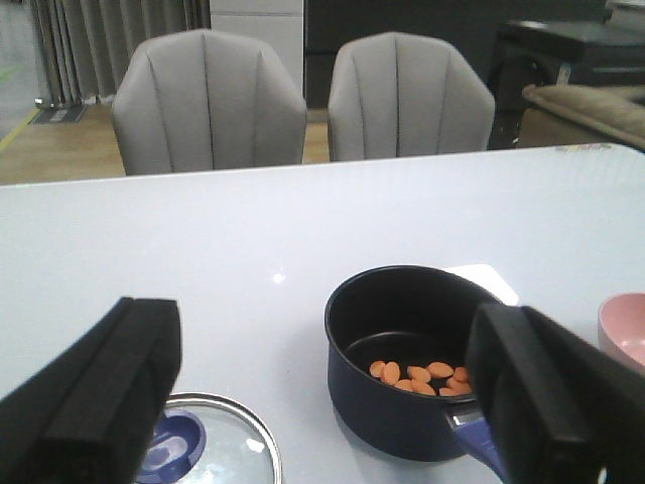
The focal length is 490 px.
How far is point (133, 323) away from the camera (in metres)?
0.09

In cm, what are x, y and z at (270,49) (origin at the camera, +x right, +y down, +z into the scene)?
(-14.3, -45.8, 133.9)

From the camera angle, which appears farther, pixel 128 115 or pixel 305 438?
pixel 128 115

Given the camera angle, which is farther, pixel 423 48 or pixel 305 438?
pixel 423 48

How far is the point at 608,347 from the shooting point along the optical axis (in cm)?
46.4

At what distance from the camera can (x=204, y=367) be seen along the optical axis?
0.49m

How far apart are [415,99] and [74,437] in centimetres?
143.8

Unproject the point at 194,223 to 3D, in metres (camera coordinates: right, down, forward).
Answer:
(-0.195, 0.006, 0.744)

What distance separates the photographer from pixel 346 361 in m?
0.40

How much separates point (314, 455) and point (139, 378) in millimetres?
376

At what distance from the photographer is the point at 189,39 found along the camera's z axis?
131.6cm

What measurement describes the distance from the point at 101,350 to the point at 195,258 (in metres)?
0.59

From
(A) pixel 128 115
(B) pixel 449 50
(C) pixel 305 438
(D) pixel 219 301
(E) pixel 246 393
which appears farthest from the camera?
(B) pixel 449 50

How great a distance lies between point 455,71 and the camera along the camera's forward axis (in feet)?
4.57

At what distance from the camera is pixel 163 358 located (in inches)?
3.57

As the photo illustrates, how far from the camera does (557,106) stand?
5.802ft

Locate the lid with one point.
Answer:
(206, 443)

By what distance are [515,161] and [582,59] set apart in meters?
1.20
